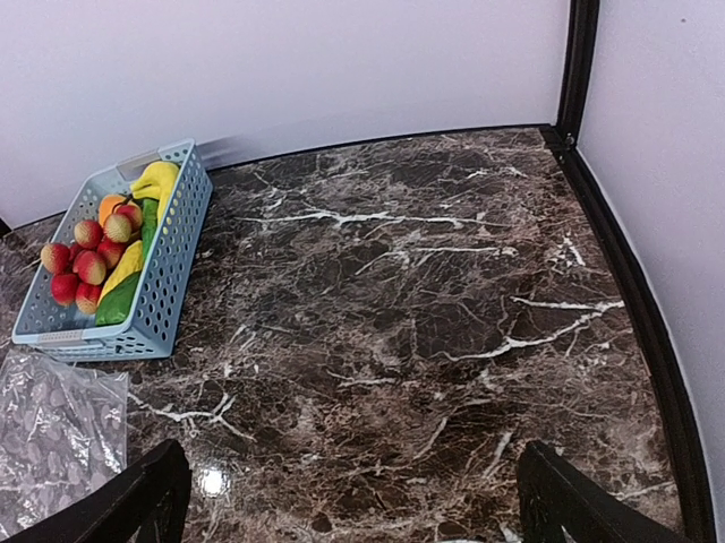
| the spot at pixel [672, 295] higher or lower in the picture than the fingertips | higher |
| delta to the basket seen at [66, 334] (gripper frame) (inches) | 11 to the left, then 4 down, then 8 forward |
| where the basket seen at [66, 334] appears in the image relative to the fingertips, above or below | above |
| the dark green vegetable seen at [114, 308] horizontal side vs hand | left |
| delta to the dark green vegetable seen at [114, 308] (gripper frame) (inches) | 9 to the left, then 4 down, then 9 forward |
